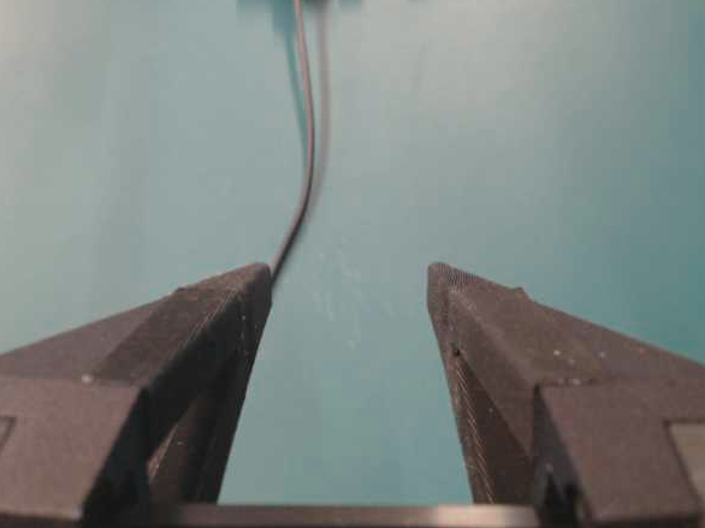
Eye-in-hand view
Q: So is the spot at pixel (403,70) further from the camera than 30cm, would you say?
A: yes
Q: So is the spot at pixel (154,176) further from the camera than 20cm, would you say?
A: yes
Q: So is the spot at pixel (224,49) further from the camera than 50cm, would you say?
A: no
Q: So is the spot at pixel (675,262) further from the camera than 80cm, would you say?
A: no
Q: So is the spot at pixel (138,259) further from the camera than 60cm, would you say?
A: no
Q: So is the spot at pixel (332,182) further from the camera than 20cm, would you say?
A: yes
